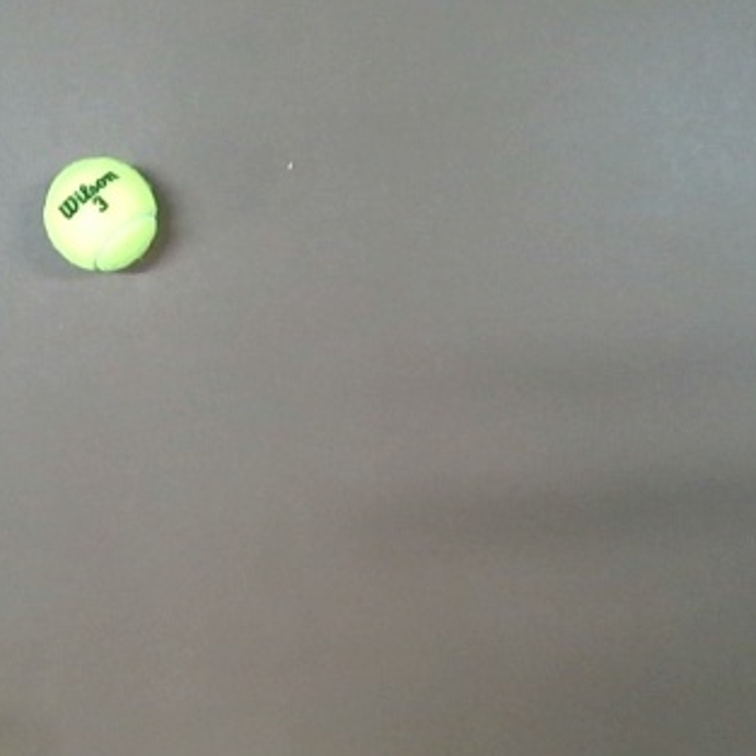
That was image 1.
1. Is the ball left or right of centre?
left
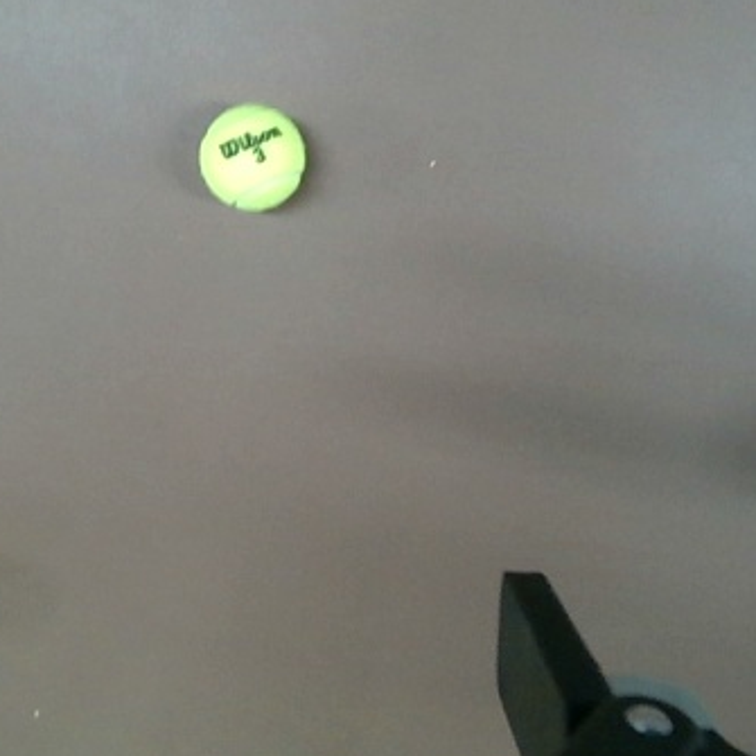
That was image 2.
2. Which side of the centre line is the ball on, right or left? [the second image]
left
